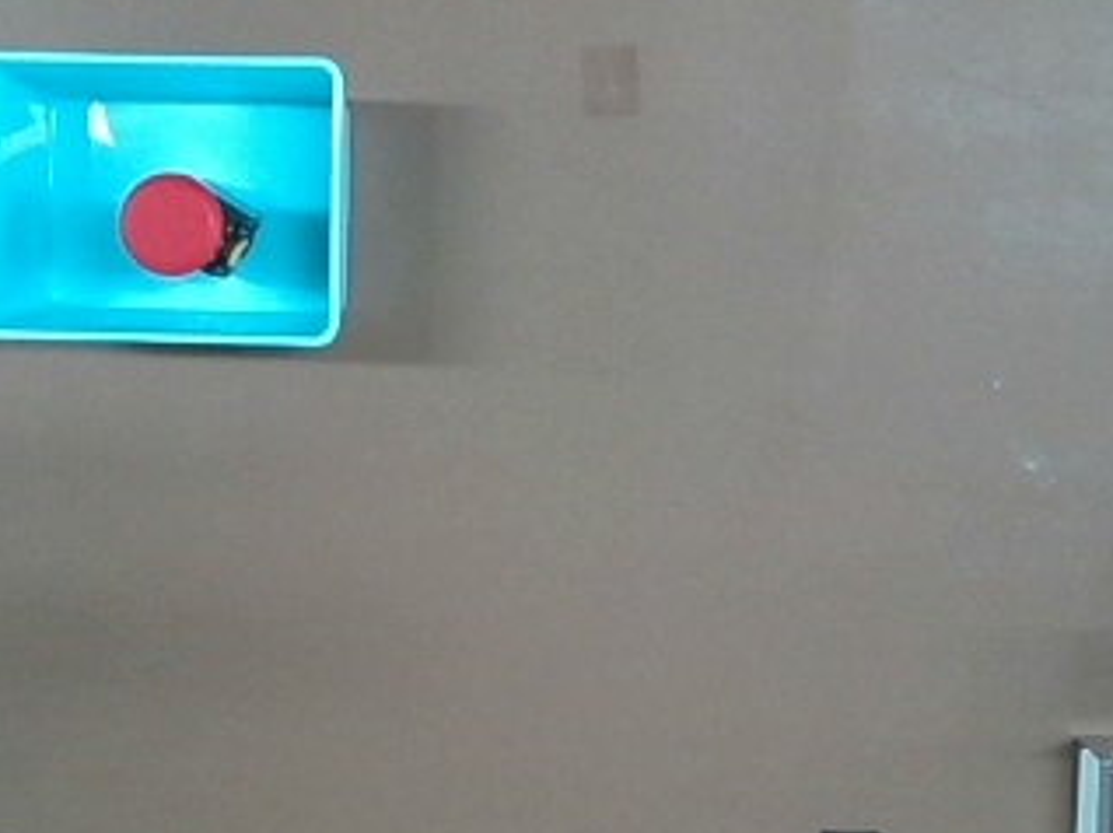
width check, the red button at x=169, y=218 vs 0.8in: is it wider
Yes
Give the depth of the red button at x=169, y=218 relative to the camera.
About 19.6in from the camera.
